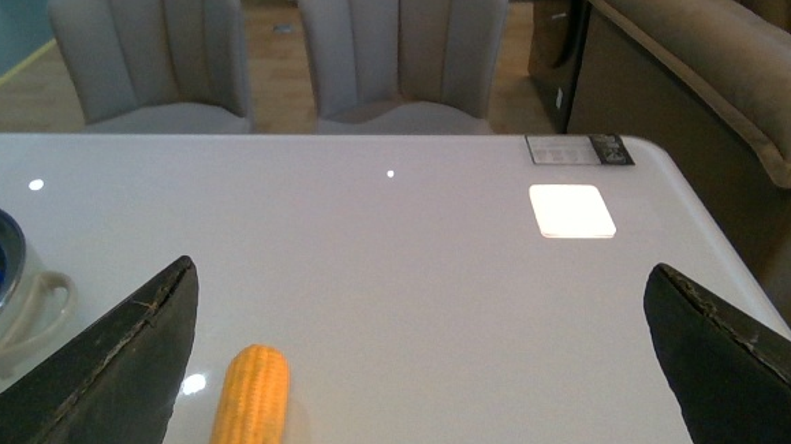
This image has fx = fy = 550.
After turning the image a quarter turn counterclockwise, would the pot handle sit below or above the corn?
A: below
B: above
A
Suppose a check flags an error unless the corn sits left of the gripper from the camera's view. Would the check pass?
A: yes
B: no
A
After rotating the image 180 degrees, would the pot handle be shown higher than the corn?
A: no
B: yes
A
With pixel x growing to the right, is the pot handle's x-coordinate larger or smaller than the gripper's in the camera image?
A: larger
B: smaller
B
